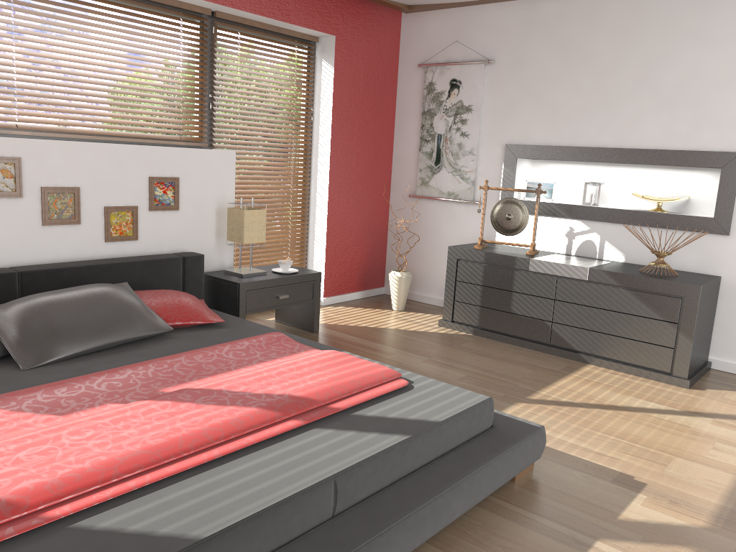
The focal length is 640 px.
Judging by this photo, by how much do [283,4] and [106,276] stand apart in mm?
2275

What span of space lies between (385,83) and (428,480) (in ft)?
13.2

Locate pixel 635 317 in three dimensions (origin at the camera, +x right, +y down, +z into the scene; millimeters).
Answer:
(1614, 250, 3852)

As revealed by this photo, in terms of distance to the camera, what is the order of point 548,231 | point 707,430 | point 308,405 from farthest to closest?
1. point 548,231
2. point 707,430
3. point 308,405

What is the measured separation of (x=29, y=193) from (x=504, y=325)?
3.02 m

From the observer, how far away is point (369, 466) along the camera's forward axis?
6.34ft

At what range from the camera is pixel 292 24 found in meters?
4.50

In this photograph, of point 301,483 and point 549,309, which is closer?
point 301,483

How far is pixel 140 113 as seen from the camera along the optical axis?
3.92 metres

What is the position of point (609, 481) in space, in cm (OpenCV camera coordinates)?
(96, 81, 253)

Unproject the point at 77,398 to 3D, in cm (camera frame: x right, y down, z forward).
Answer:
(-99, 42, 218)

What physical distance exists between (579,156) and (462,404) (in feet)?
9.01

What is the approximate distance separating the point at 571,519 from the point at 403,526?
2.41 feet

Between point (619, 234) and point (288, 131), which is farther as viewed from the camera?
point (288, 131)

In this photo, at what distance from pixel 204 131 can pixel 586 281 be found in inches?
106

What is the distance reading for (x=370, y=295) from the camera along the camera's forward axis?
5645 mm

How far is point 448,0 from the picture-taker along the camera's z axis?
4598mm

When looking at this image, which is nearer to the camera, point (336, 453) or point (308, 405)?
point (336, 453)

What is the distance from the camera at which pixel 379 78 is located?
530cm

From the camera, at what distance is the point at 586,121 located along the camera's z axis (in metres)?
4.48

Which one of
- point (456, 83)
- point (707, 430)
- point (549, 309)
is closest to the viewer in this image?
point (707, 430)

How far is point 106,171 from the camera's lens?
3.53 meters

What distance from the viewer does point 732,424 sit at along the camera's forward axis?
3189mm
